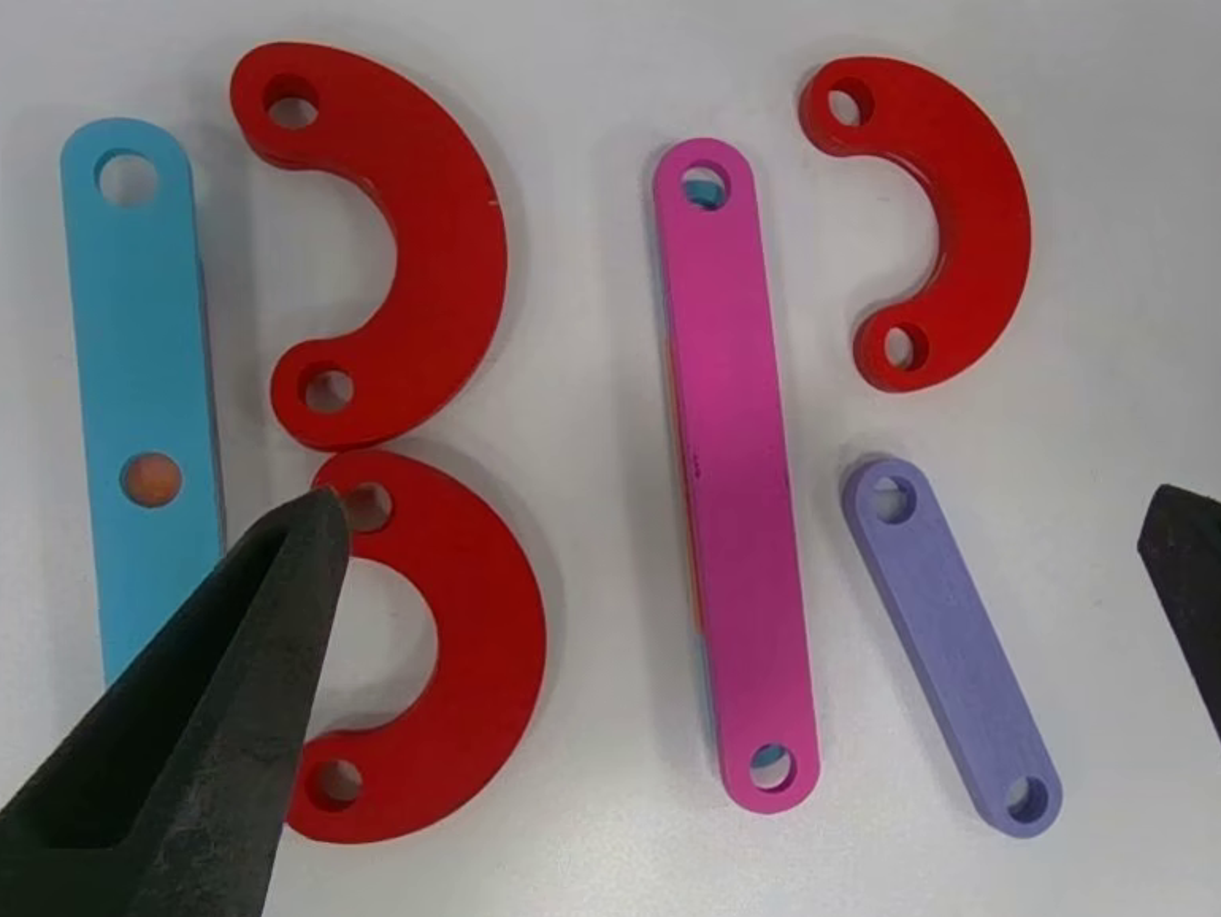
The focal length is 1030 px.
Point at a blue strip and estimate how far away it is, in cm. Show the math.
Location: (137, 291)
Edge pixels: (81, 402), (209, 391)
Size in the image = sqrt((209 - 81)^2 + (402 - 391)^2) = 128 px
True size: about 2.0 cm
Distance from the camera = focal length * true size / size in the image = 1030 * 2.0 / 128 = 16.1 cm
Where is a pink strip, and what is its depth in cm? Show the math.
Location: (715, 267)
Edge pixels: (698, 139), (774, 811)
Size in the image = sqrt((774 - 698)^2 + (811 - 139)^2) = 676 px
True size: about 13.2 cm
Distance from the camera = focal length * true size / size in the image = 1030 * 13.2 / 676 = 20.1 cm
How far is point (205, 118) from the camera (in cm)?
18.5
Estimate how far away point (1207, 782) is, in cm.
23.8
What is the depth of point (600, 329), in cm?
20.3
